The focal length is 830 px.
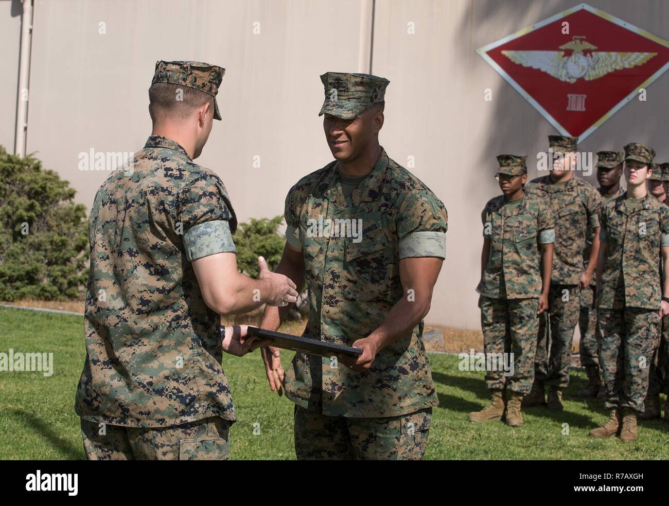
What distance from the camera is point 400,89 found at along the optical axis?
500 inches

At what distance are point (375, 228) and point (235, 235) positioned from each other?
892cm

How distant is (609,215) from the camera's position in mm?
7703

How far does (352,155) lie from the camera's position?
12.5ft

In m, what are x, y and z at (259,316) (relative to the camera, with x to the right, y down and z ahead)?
(-1.14, 0.97, 12.64)

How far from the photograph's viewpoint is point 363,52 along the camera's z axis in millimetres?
12906

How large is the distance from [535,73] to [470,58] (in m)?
1.00

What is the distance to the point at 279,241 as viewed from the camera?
1242 cm

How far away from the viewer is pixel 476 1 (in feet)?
40.9

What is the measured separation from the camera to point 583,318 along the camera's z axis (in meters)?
9.79

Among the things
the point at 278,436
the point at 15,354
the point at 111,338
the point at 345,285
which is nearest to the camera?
the point at 111,338

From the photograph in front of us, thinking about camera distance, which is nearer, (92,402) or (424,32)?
(92,402)

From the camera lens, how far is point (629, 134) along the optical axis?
38.6ft

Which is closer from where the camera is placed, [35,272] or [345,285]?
[345,285]

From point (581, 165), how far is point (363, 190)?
28.7ft

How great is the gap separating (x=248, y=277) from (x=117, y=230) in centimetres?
53

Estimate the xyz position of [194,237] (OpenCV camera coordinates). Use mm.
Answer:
(-506, -55, 2990)

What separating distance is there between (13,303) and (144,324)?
1069 centimetres

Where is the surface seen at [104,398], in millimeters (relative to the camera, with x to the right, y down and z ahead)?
(-874, 554, 3148)

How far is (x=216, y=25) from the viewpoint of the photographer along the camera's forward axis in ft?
44.1

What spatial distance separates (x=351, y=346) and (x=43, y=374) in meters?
5.82

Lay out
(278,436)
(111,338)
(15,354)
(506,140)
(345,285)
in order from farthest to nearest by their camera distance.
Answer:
(506,140) > (15,354) > (278,436) > (345,285) > (111,338)

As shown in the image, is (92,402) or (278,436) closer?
(92,402)
